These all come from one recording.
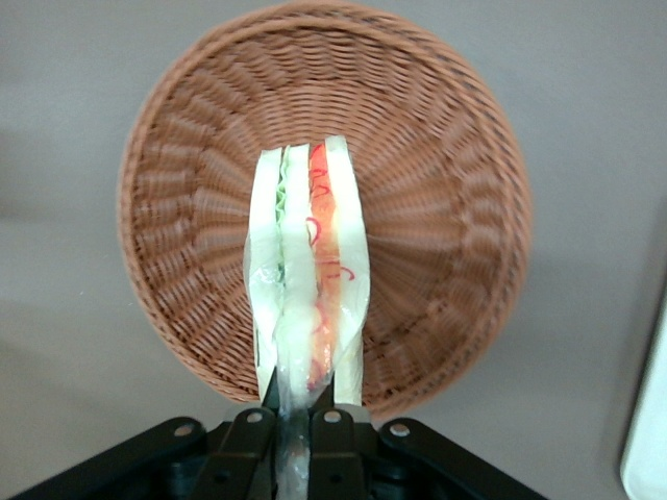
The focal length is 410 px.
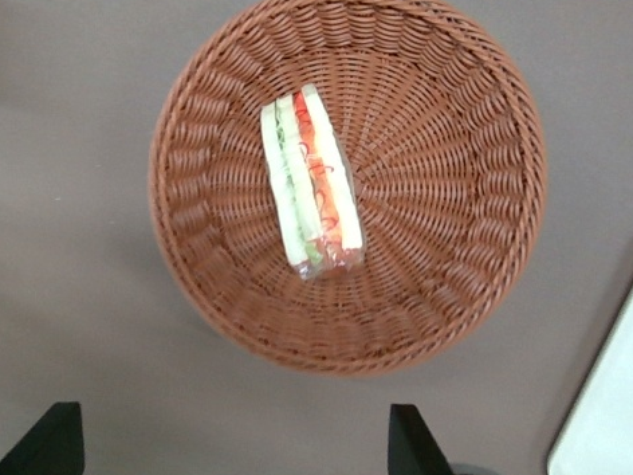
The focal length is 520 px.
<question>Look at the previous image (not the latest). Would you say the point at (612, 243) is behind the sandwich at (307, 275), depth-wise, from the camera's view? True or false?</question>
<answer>True.</answer>
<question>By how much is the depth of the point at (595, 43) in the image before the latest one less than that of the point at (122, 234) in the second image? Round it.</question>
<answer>18 cm.</answer>
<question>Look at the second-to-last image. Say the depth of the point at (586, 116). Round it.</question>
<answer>28 cm.</answer>
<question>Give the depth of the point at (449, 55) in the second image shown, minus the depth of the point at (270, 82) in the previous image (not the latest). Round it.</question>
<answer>9 cm.</answer>
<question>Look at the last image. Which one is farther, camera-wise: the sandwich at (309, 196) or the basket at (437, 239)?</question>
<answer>The basket.</answer>
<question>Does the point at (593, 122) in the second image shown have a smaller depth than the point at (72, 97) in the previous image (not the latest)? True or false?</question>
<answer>False.</answer>
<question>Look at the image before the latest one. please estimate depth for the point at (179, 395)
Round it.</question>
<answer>39 cm.</answer>
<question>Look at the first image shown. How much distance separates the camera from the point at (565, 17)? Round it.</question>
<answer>27 cm.</answer>
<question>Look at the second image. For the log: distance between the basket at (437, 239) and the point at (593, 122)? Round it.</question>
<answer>15 cm.</answer>
